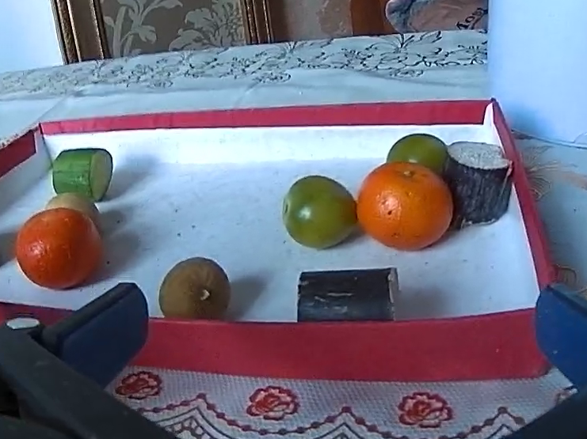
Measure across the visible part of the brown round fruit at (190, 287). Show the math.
True span ~ 2.8 cm
Edge pixels: (160, 287), (230, 288)
Apparent span = sqrt((230 - 160)**2 + (288 - 287)**2) = 70 px
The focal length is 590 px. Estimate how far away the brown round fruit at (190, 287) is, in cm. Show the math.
Depth = focal length * true span / apparent span = 590 * 2.8 / 70 = 23.6 cm
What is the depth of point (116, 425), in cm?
6.1
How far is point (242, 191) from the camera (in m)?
0.332
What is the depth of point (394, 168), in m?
0.268
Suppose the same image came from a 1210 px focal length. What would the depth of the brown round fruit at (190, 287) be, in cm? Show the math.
Depth = focal length * true span / apparent span = 1210 * 2.8 / 70 = 48.4 cm
